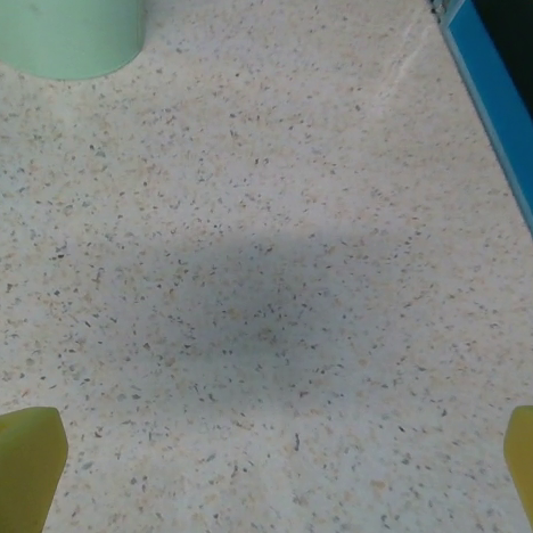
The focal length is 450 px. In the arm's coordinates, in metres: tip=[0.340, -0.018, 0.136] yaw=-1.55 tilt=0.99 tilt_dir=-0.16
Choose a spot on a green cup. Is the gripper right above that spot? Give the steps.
Green cup: at (59, 32)
Spot straight below the gripper: (210, 472)
Error right in the picture: about -0.104 m
Error up in the picture: about 0.222 m
Picture right, in the arm's axes = (cos(yaw), sin(yaw)) = (cos(-1.55), sin(-1.55)) = (0.021, -1.000)
Picture up, in the arm's axes = (-sin(yaw), cos(yaw)) = (1.000, 0.021)
Move = error right * picture right + error up * picture up = -0.104 * (0.021, -1.000) + 0.222 * (1.000, 0.021) = (0.220, 0.109) m
New position = tip + move = (0.340, -0.018) + (0.220, 0.109) = (0.560, 0.091) m
Length of the move = sqrt(0.220^2 + 0.109^2) = 0.246 m
Lined up (within 0.02 m)? 0.246 >= 0.02, so no
